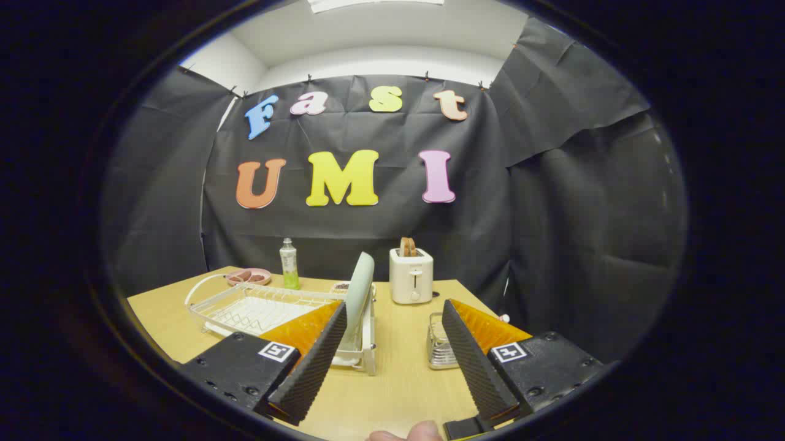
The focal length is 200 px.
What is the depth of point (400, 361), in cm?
26.4
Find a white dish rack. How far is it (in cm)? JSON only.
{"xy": [264, 309], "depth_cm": 37.9}
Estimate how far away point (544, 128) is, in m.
0.589
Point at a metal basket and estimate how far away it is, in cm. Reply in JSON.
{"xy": [438, 348], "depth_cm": 24.6}
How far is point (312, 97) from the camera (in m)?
0.867
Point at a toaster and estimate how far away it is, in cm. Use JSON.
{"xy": [411, 275], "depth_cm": 54.5}
